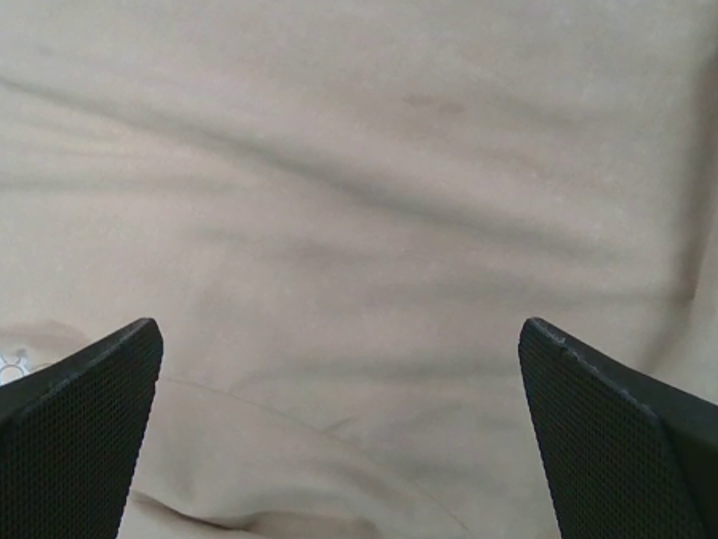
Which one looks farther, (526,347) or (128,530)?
(128,530)

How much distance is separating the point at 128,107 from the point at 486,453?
0.605ft

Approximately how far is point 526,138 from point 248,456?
15.3cm

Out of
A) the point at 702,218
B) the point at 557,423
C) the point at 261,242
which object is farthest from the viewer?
the point at 261,242

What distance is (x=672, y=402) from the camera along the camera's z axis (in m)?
0.09

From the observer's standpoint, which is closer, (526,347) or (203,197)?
(526,347)

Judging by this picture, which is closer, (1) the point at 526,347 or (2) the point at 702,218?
(1) the point at 526,347

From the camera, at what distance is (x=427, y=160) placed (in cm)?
21.9

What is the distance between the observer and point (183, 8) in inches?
9.11

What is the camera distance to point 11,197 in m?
0.25

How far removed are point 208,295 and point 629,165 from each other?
0.15 metres

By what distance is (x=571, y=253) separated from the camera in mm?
212

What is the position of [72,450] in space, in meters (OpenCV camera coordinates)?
(-0.047, 0.029, 0.102)

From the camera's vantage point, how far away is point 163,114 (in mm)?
235

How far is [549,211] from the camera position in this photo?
21.3cm

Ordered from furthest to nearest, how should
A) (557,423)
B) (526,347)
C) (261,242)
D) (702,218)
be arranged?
1. (261,242)
2. (702,218)
3. (526,347)
4. (557,423)

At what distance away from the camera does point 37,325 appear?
0.25m

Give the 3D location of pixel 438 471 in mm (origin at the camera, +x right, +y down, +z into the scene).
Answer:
(28, 71, 225)

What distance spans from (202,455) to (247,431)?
0.02 metres

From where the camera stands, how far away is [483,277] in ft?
0.72

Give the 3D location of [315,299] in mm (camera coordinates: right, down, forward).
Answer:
(-16, 11, 229)

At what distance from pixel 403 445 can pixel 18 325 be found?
6.40 inches

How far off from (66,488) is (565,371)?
0.09 metres
